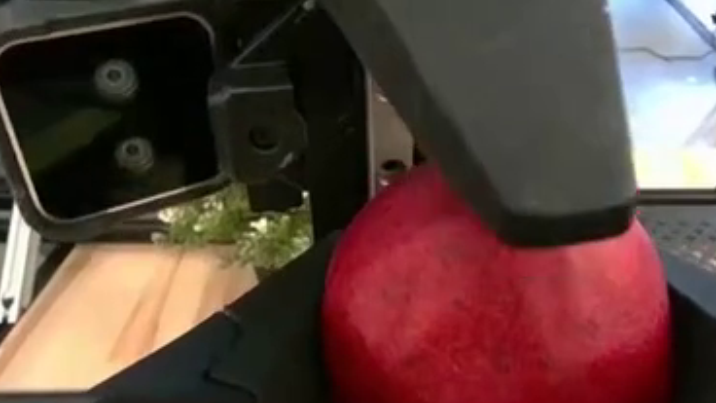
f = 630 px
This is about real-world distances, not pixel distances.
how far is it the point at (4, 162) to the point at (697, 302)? 12.5 cm
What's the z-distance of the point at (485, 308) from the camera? 6.5 cm
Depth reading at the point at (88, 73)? 13.0 cm
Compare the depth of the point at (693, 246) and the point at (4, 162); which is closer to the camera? the point at (4, 162)
